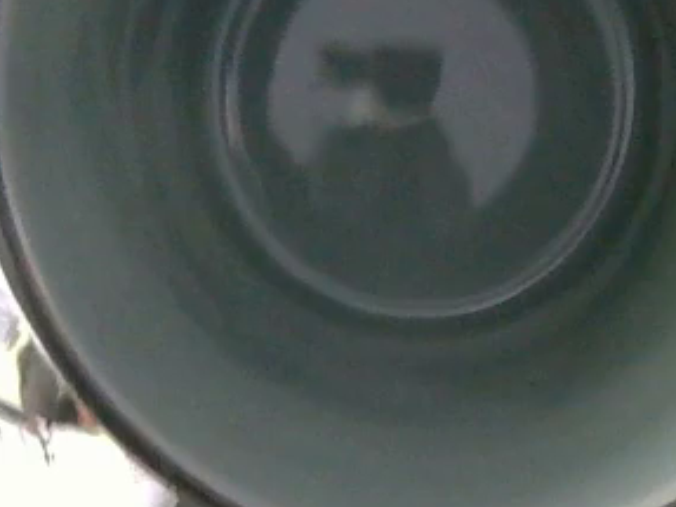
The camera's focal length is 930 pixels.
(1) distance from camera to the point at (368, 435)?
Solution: Approx. 0.111 m
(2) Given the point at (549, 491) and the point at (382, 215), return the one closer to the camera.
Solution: The point at (549, 491)
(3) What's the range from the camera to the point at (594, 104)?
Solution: Approx. 0.129 m
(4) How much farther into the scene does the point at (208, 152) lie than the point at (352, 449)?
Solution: Approx. 0.021 m
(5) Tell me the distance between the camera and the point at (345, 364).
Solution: Approx. 0.124 m
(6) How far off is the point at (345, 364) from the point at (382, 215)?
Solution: Approx. 0.023 m
